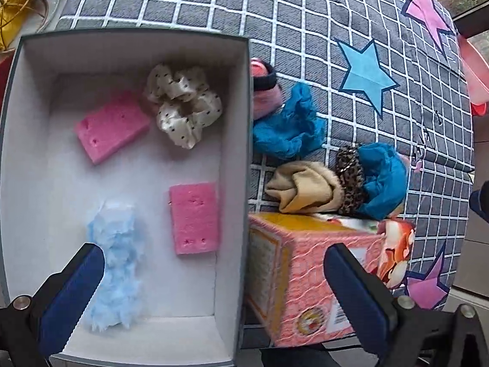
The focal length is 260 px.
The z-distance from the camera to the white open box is 0.19m.
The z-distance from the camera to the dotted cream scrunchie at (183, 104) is 0.25m.
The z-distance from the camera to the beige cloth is 0.26m.
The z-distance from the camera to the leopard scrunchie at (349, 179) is 0.28m.
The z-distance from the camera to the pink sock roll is 0.25m.
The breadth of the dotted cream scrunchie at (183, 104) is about 0.06m.
